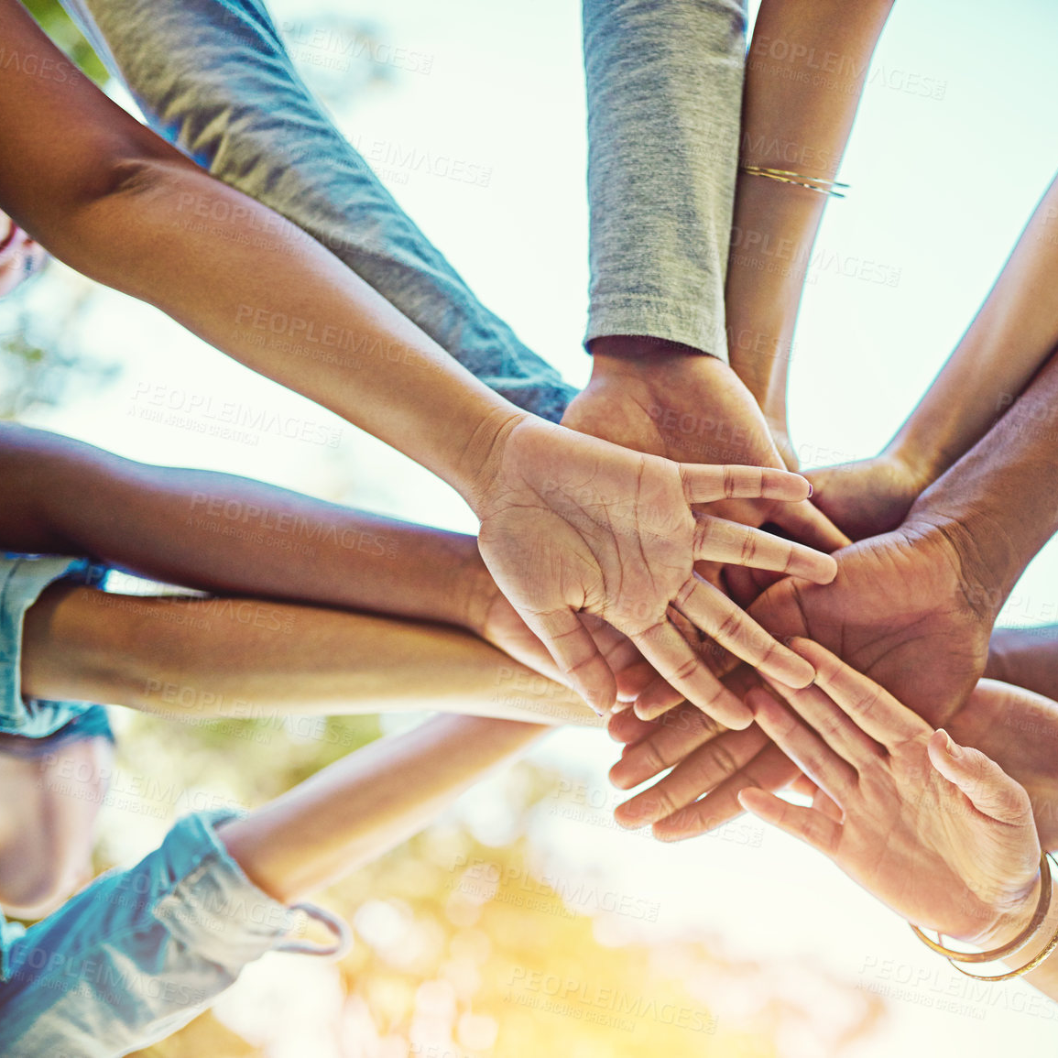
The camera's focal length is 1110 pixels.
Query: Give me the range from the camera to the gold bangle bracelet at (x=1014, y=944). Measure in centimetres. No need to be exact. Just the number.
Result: 52
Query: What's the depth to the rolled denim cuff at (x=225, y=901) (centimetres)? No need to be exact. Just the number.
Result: 58
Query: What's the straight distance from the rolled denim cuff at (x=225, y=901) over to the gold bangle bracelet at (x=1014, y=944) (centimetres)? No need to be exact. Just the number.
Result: 40
